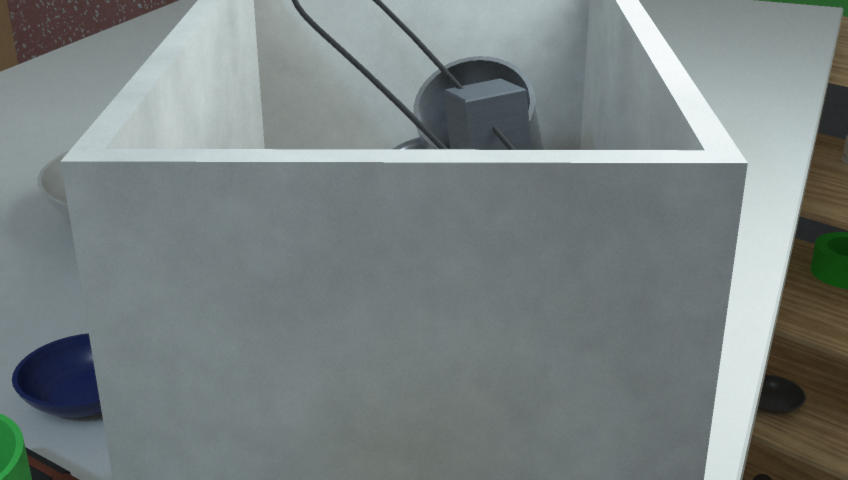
From point (169, 290) to the block at (486, 113) it is 22.0cm.
The distance between the lens and point (670, 293) is 43.0cm.
The range offset of point (43, 8) beyond the block at (486, 113) is 146.7cm.
In this photo, of point (373, 391) and point (331, 78), the one closer to the camera is point (373, 391).
From the viewpoint, point (608, 119) is farther than point (169, 290) by approximately 22.6cm.
The Euclidean distance from point (608, 119) to point (373, 391) measures 28.2cm.
